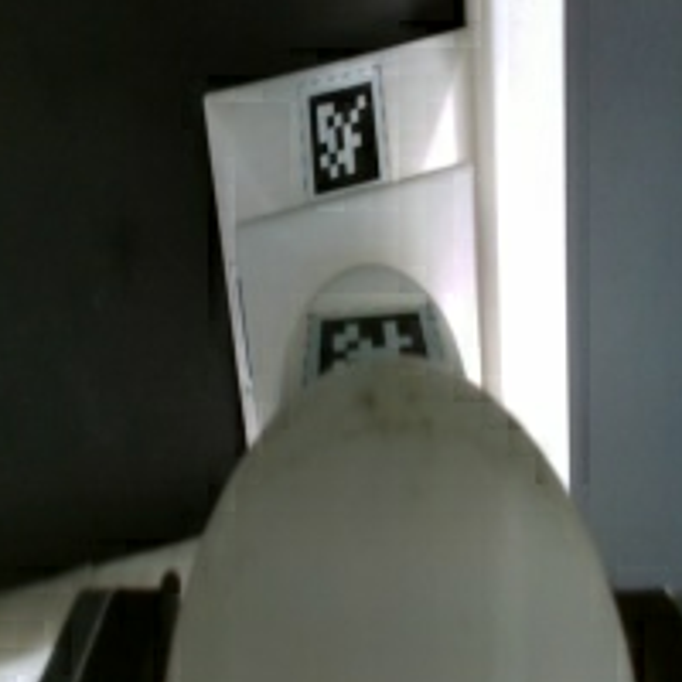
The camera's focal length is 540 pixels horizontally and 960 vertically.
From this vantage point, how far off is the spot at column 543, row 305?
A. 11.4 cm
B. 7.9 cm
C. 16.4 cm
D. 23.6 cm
C.
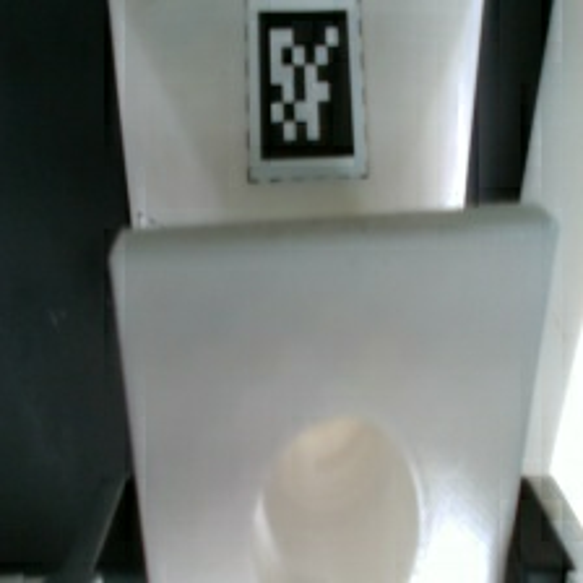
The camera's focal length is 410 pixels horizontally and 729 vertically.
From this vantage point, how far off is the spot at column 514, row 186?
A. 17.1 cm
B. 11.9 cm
B.
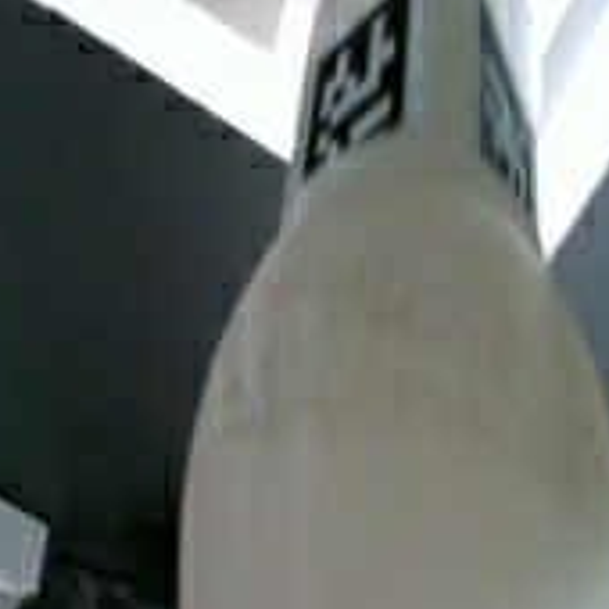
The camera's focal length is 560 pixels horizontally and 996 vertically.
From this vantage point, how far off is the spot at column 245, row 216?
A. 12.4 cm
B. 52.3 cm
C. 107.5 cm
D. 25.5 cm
D.
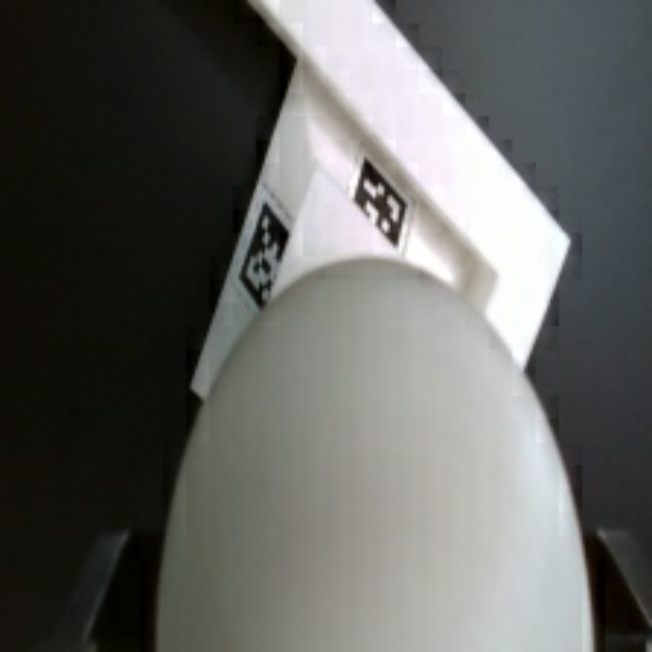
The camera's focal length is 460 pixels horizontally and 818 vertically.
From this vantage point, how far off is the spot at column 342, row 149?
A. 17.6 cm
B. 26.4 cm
A.
